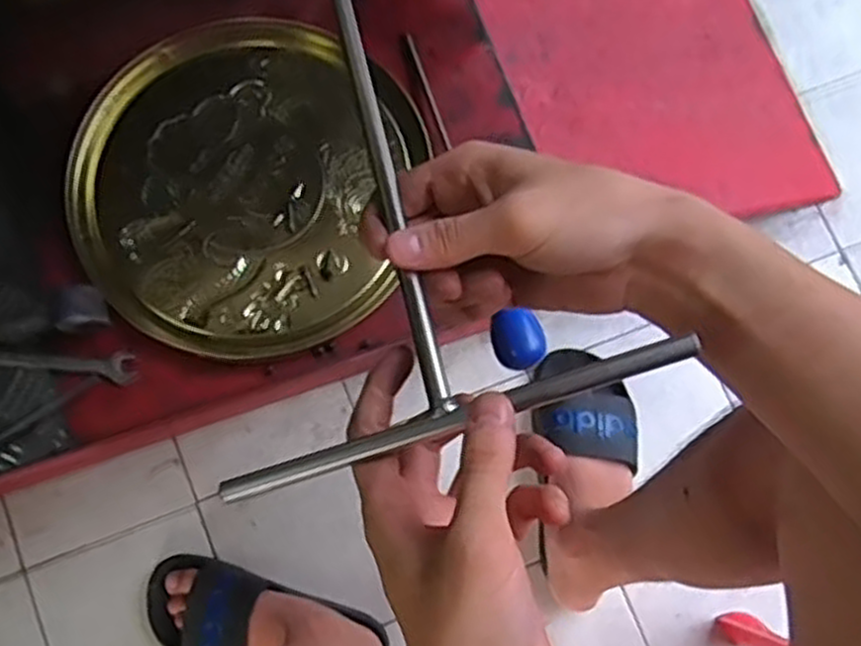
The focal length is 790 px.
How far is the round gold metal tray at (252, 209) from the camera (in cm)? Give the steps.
Opposite edges: (231, 19), (231, 361)
Physical span: about 25.4 cm
Span in the image = 361 - 19 = 342 px
Depth = focal length * physical span / span in the image = 790 * 25.4 / 342 = 58.7 cm
